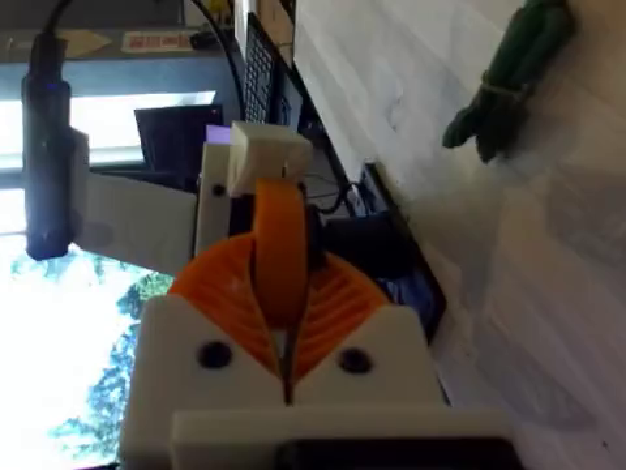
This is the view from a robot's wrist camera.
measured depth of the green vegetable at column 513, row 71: 26.0 cm
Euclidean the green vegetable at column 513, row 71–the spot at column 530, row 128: 3.6 cm
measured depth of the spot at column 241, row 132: 24.2 cm
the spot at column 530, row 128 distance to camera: 27.8 cm
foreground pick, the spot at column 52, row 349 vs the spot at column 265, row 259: The spot at column 265, row 259
